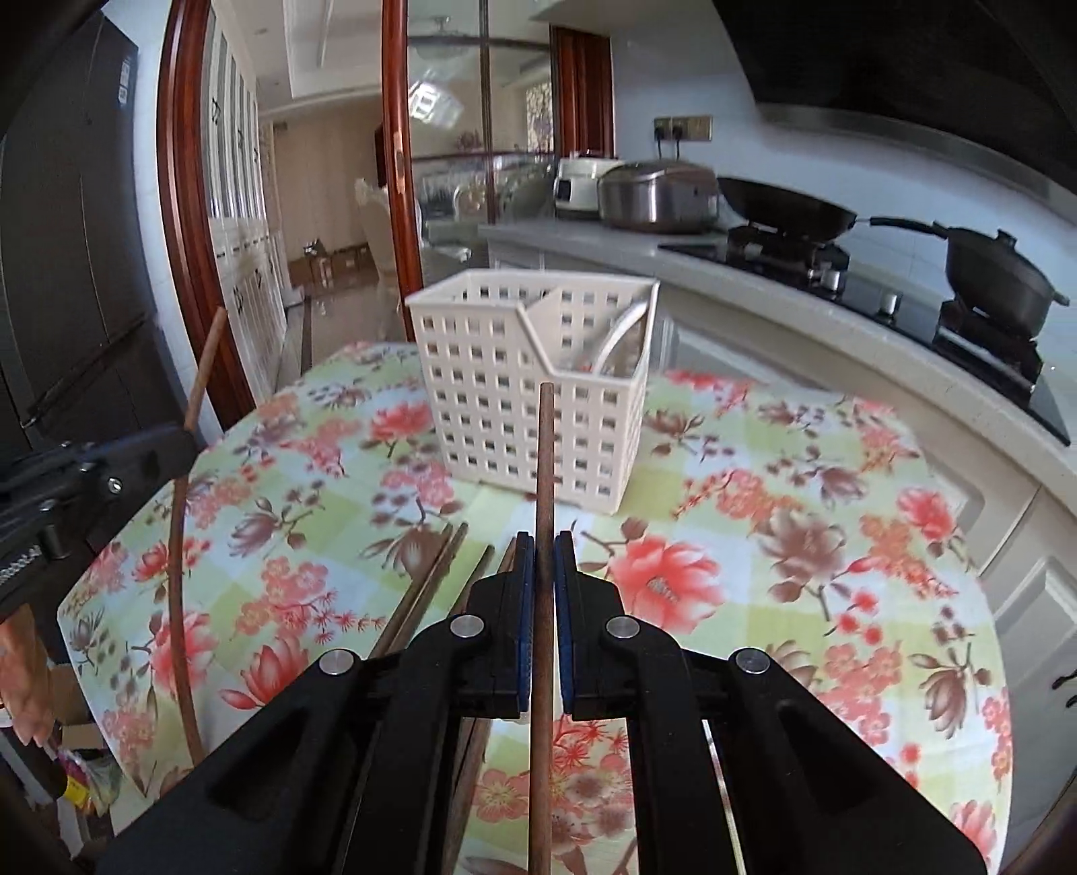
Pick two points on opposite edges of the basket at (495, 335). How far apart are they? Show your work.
Actual span ≈ 16.2 cm
Opposite edges: (510, 487), (535, 271)
Apparent span = sqrt((535 - 510)^2 + (487 - 271)^2) = 217 px
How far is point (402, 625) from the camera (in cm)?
22.1
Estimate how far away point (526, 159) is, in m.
1.36
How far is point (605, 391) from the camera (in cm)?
23.4
